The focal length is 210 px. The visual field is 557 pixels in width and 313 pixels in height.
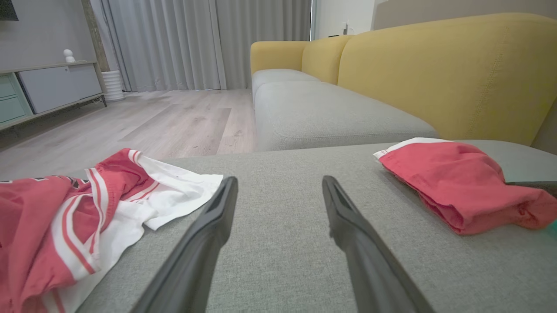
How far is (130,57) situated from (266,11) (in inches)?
83.46

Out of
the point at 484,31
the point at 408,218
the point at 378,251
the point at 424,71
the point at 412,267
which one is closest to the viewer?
the point at 378,251

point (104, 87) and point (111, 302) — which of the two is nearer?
point (111, 302)

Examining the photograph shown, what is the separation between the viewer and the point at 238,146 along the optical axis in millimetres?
1379

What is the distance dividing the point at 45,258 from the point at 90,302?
0.160 ft

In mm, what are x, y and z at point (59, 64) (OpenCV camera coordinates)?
(-1913, -888, 1743)

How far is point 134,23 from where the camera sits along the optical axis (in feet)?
9.469

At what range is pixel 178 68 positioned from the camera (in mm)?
3211

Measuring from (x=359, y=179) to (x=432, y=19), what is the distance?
1.322m

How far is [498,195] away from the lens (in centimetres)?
20.5

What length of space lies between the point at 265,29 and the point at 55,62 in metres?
2.570

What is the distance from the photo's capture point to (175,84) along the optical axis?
331.1cm

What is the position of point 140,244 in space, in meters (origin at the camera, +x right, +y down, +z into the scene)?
(-0.139, 0.079, 0.211)

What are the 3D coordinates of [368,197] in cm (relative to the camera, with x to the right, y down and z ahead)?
(11.4, 4.1, 27.2)

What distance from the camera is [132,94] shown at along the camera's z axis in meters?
3.100

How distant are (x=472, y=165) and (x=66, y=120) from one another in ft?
9.427

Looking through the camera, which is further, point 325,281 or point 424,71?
point 424,71

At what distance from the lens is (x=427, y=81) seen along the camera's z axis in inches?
30.25

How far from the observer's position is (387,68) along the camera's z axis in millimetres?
1005

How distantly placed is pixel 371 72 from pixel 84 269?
1318mm

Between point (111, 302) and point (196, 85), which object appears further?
point (196, 85)

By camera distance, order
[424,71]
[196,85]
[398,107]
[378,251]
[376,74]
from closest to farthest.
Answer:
1. [378,251]
2. [424,71]
3. [398,107]
4. [376,74]
5. [196,85]

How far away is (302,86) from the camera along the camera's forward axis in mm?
1281
